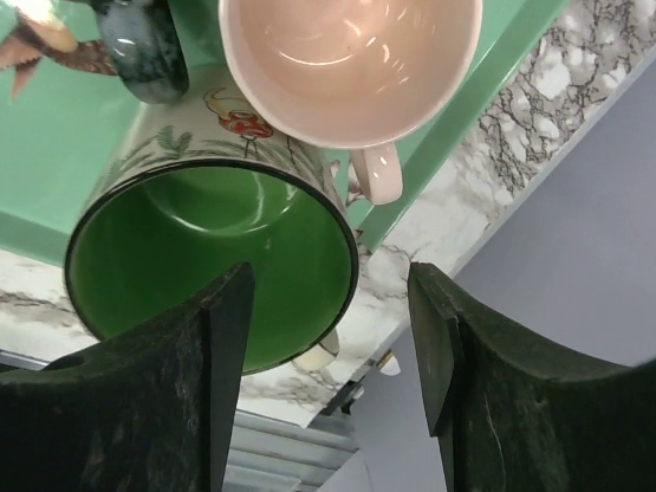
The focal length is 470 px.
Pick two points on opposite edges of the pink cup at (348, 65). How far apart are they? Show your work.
Actual span ≈ 8.4 cm
Edges: (228, 65), (468, 65)
Span in the image = 468 - 228 = 240 px
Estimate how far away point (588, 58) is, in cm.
28.1
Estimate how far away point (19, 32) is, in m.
0.21
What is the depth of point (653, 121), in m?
0.30
